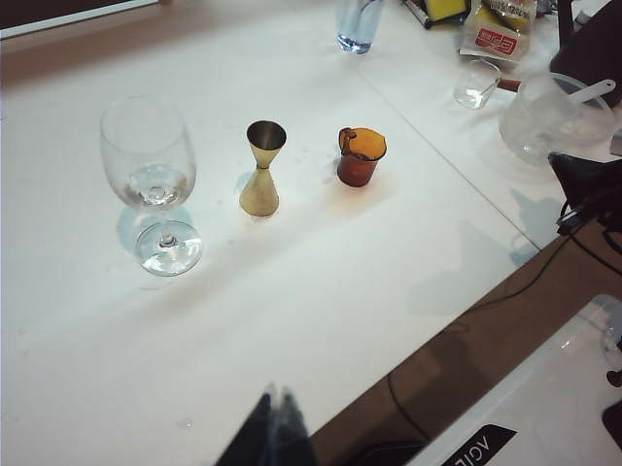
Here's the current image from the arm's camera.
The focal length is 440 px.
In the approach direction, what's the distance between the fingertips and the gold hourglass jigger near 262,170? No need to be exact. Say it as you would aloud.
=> four hundred twenty-nine millimetres
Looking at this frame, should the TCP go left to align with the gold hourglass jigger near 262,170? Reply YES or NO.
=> YES
